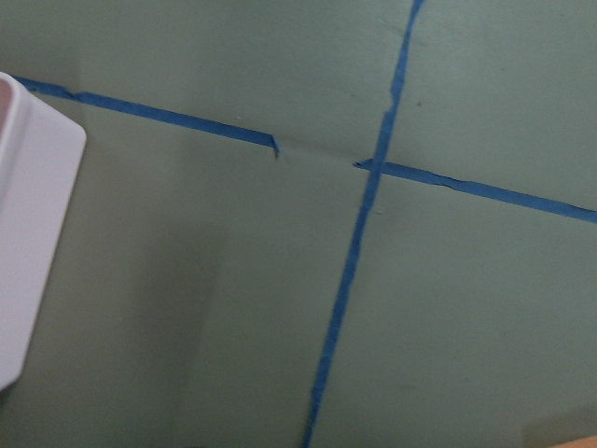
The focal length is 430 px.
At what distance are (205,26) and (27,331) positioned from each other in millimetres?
293

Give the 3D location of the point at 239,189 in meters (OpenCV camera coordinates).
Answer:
(-0.051, -0.028, 0.360)

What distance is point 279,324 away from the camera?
35.7 cm

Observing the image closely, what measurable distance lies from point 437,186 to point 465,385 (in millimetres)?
165

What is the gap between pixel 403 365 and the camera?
35.3 cm

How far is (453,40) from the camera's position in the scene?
0.357 metres

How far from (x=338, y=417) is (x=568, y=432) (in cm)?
18.8

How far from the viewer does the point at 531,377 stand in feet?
1.150

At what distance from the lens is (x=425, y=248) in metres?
0.355

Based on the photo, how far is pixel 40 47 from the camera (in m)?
0.367

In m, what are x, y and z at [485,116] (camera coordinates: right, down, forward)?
(0.153, -0.088, 0.355)

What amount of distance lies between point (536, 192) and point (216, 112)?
10.73 inches

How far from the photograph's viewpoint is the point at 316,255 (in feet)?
1.172

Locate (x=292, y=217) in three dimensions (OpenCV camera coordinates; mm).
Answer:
(-6, -4, 358)

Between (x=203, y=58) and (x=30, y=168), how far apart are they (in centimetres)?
16.1

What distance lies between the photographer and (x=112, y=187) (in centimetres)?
36.3

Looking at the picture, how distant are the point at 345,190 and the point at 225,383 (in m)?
0.188

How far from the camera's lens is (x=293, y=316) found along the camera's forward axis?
1.171 feet
